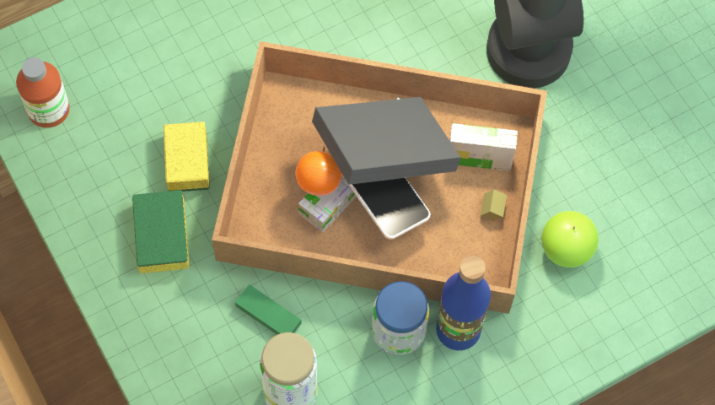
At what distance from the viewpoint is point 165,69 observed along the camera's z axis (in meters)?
2.263

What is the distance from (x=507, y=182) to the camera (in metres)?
2.199

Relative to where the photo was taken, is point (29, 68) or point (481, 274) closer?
point (481, 274)

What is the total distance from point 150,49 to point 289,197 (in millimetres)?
306

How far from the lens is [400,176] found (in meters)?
2.087

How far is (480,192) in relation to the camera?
7.194 feet

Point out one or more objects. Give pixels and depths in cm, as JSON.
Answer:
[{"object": "box", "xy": [385, 140], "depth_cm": 210.0}]

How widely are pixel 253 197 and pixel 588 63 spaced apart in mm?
518

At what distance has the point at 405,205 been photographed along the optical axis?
2132mm

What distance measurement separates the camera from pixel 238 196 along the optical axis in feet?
7.169

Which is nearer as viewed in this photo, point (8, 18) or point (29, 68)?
point (29, 68)

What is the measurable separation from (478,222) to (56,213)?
574 millimetres

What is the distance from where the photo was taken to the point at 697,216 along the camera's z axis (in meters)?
2.187

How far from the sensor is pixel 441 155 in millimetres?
2101

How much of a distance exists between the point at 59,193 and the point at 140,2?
1.034 feet

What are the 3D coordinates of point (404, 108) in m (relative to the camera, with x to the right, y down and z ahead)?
(0.063, -0.127, 2.161)

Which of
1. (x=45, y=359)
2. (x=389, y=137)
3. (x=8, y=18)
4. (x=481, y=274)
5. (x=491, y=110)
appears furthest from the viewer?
(x=45, y=359)

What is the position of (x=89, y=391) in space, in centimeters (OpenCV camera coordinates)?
(-50.7, 35.9, 302.5)
